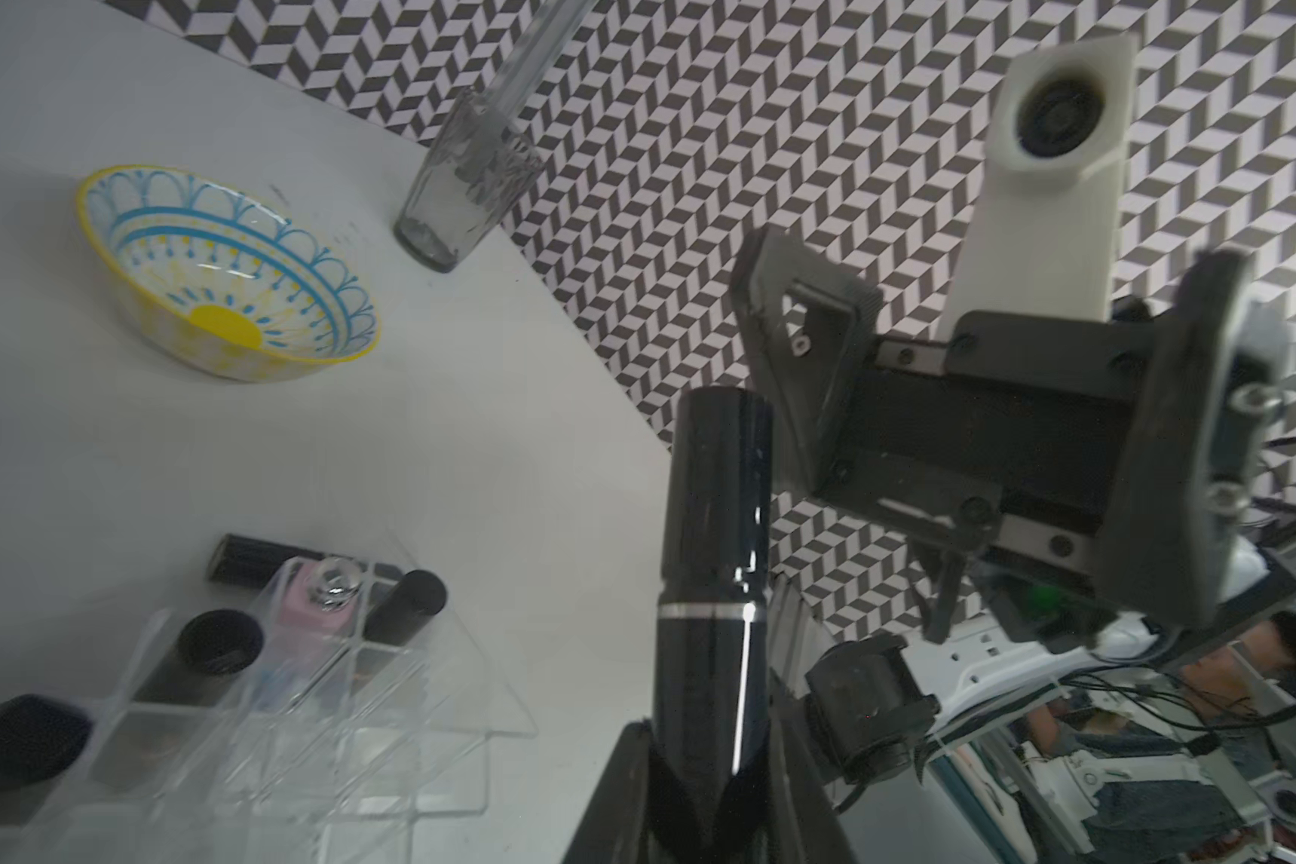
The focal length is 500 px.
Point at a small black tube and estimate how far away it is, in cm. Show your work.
Position in the image: (710, 683)
Opposite edges: (658, 623), (766, 625)
Span in the image = sqrt((766 - 658)**2 + (625 - 623)**2) = 108 px
Real span ~ 1.9 cm
Depth = focal length * real span / span in the image = 500 * 1.9 / 108 = 8.8 cm
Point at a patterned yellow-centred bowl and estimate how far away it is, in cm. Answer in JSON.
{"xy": [233, 287], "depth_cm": 29.8}
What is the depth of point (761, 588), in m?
0.094
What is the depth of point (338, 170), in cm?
48.6
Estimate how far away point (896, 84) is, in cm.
57.3
